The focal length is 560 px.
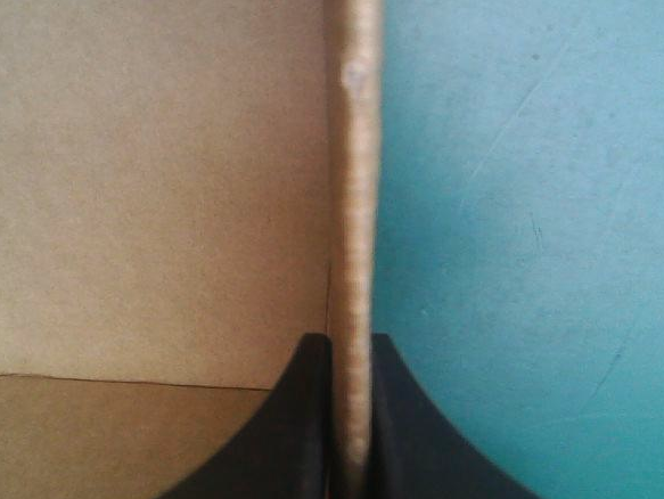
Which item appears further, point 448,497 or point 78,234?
point 78,234

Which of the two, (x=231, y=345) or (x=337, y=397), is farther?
(x=231, y=345)

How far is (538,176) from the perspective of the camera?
18.8cm

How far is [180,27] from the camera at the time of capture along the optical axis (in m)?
0.17

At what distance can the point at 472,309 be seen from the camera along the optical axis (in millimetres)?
200

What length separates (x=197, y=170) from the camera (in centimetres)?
18.6

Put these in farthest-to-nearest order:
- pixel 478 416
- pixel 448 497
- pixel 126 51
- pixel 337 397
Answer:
pixel 478 416
pixel 126 51
pixel 337 397
pixel 448 497

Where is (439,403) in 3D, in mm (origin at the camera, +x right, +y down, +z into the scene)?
(39, 56, 208)

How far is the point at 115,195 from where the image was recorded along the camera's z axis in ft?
0.62

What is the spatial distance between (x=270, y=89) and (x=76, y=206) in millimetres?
77

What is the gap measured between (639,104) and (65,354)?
0.21 meters

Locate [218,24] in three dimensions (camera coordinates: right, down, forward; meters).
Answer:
(-0.035, -0.069, 0.172)

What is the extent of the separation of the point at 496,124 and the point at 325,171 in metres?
0.06

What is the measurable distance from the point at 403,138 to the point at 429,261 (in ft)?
0.14

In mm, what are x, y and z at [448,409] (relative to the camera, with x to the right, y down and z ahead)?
(43, 58, 208)

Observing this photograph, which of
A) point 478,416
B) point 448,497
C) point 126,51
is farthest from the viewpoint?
point 478,416

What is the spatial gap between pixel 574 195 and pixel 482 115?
0.04m

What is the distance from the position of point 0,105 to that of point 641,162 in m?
0.21

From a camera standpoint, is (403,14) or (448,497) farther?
(403,14)

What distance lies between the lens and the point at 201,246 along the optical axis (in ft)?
0.64

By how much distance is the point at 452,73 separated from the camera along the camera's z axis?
183 mm

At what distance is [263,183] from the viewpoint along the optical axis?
0.18 meters

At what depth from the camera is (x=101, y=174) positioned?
188 millimetres
